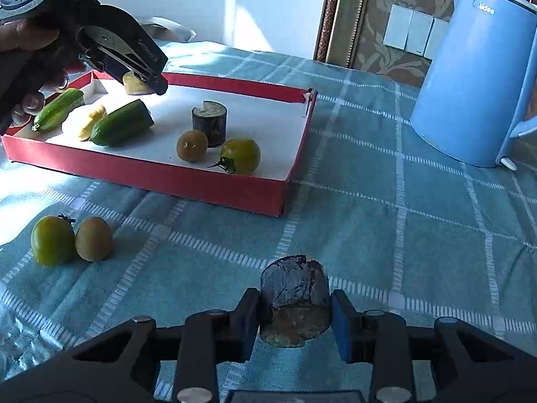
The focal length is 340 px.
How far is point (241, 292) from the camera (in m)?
0.215
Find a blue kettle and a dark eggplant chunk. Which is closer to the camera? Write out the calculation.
Blue kettle: at (482, 77), depth ~ 34.3 cm
Dark eggplant chunk: at (210, 123), depth ~ 30.9 cm
Depths: 30.9 < 34.3
Answer: dark eggplant chunk
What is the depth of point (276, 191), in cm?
24.8
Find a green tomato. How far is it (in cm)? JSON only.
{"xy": [52, 241], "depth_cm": 18.6}
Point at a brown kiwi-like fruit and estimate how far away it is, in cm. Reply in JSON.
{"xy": [192, 145], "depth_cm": 29.0}
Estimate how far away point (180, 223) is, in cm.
25.1
